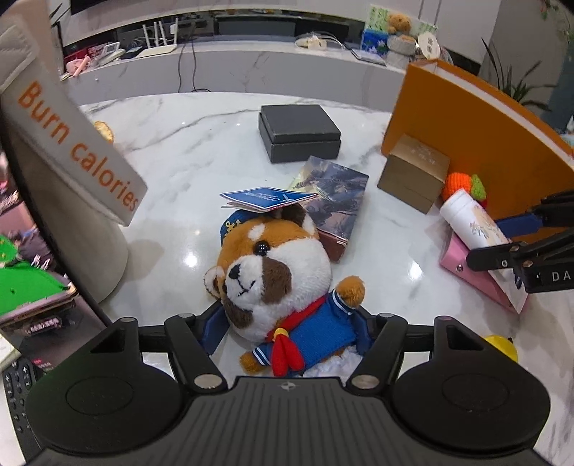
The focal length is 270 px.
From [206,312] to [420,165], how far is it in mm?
207

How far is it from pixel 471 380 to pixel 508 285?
0.524 feet

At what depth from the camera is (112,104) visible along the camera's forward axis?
0.349 m

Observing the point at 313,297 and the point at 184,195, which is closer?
the point at 313,297

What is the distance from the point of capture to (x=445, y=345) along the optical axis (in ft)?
0.228

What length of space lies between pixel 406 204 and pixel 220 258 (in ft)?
0.618

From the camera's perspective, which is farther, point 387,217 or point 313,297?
point 387,217

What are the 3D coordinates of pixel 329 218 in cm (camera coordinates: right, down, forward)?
(2.9, -1.5, 18.4)

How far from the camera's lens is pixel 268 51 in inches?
36.82

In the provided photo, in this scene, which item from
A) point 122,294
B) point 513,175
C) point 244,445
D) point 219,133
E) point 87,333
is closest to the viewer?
point 244,445

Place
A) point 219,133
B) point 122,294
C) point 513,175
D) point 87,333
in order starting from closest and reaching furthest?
point 87,333 → point 122,294 → point 513,175 → point 219,133

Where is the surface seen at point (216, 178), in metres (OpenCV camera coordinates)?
(-0.066, -0.057, 0.237)

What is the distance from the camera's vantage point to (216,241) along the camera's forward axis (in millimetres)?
195

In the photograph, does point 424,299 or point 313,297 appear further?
point 424,299

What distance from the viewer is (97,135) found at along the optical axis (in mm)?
90

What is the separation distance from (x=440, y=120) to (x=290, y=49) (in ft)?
3.505

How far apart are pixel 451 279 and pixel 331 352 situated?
0.146 m

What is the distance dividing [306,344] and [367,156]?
238mm

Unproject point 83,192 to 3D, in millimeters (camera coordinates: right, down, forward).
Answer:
(-95, -22, 96)

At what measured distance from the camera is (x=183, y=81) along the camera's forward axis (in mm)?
1025

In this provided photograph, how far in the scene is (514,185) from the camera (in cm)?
19.6

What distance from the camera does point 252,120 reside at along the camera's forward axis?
31.1 cm

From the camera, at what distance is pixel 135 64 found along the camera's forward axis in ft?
2.992
